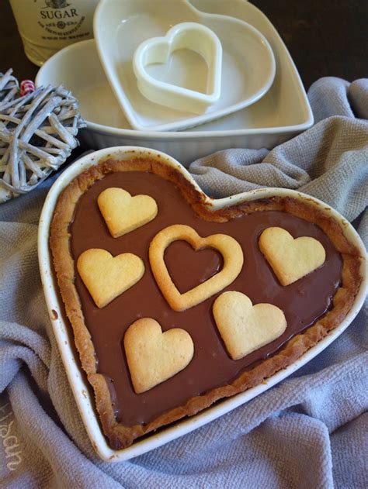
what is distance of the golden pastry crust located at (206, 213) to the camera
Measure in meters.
approximately 0.537 meters

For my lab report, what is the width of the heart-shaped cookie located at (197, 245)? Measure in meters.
approximately 0.064 meters

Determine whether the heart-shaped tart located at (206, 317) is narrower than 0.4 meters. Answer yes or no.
yes

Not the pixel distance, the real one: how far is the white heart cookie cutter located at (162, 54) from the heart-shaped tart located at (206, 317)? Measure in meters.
approximately 0.269 meters

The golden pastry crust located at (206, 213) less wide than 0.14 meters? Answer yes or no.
no

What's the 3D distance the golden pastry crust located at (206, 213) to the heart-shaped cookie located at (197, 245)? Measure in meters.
approximately 0.027 meters

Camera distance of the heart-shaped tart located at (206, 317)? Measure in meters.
approximately 0.502 meters

